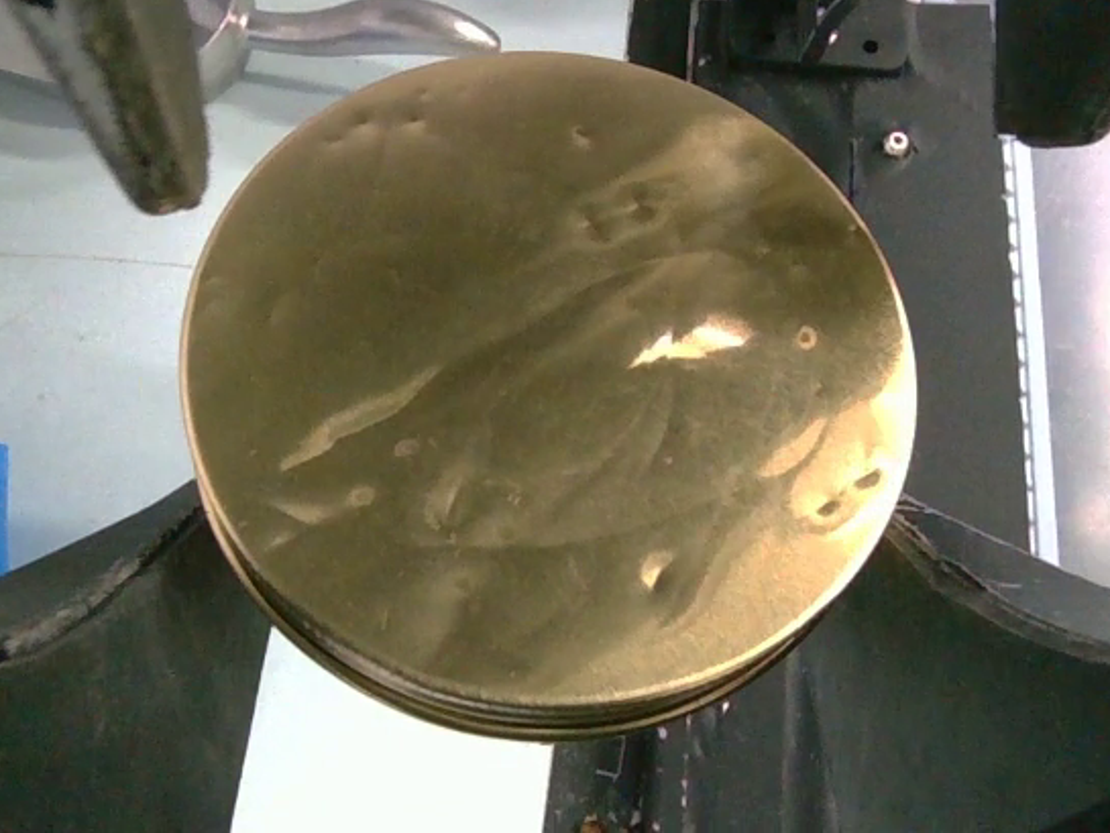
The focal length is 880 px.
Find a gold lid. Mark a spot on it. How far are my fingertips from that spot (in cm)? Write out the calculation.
Where the fingertips would meet: at (541, 450), depth ≈ 14.9 cm
Gold lid: at (552, 365), depth ≈ 9.5 cm
Ahead = object depth − fingertip depth = 9.5 − 14.9 = -5.4 cm
Right of the fingertips ≈ 0.2 cm
Down from the fingertips ≈ -1.6 cm
Straight-line distance = √(ahead² + right² + down²) = √((-5.4)² + 0.2² + (-1.6)²) = 5.6 cm
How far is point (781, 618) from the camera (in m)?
0.085
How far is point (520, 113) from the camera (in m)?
0.110
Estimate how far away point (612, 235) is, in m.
0.103
